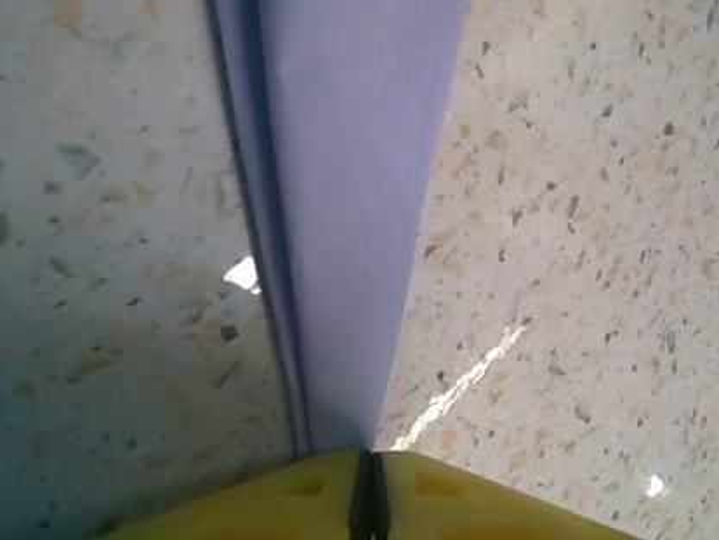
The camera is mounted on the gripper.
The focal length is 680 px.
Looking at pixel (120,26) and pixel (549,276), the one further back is pixel (549,276).
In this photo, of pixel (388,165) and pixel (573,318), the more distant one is pixel (573,318).
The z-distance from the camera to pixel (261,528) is 2.8 in.
